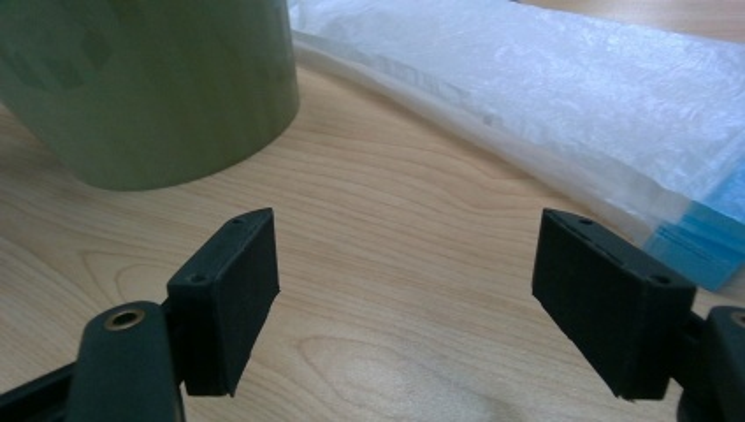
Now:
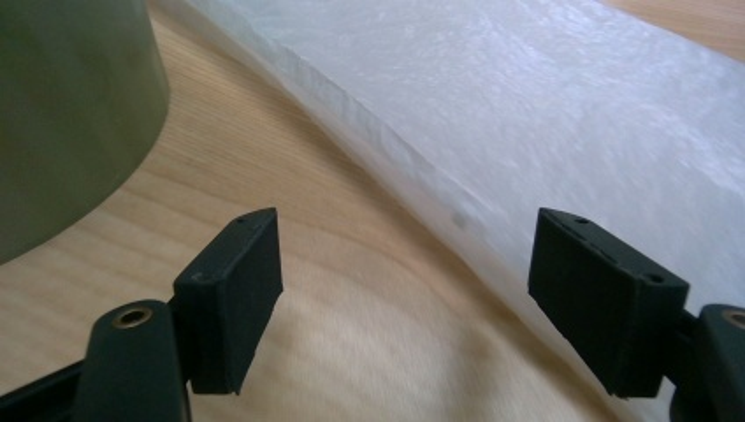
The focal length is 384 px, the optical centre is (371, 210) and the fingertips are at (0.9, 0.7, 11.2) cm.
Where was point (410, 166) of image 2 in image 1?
[456, 98]
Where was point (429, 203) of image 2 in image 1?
[470, 118]
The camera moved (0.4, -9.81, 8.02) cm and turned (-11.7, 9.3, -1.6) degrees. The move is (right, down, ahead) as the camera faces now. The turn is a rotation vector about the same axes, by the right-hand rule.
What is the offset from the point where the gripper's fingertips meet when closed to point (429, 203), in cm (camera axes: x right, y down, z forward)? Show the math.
In image 1: (470, 118)
Lens distortion: small
With the camera's turn undone = (470, 118) rotated by (11.7, -9.3, 1.6) degrees = (414, 36)
Parallax in y = 36 - 203 = -167 px
Pixels from centre = 36 - 210 = -174 px
Depth = (focal length * move down - pixels from centre * move ahead) / parallax = (384 * (-9.81) - (-174) * 8.02) / (-167) = (-3767.04 - (-1395.48)) / (-167) = -2371.56 / (-167) = 14.2 cm
Right of the camera = (x - centre x) * depth / focal length = (429 - 371) * 14.2 / 384 = 2.1 cm
Down from the camera = (y - centre y) * depth / focal length = (203 - 210) * 14.2 / 384 = -0.3 cm
From the fingertips = (right, down, depth) - fingertips = (2.1, -0.3, 14.2) - (0.9, 0.7, 11.2) = (1.2, -1.0, 3.0) cm
Between the fingers? no
